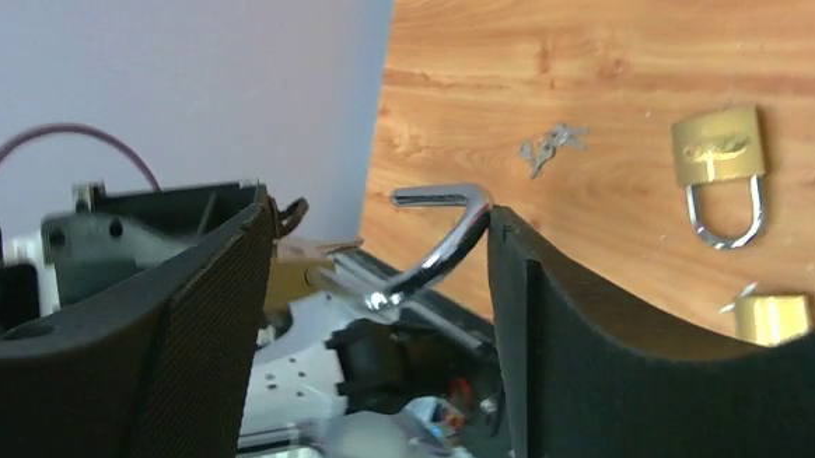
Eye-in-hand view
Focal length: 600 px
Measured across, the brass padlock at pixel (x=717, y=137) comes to 5.7 cm.
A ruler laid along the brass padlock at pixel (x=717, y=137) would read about 10.0 cm.
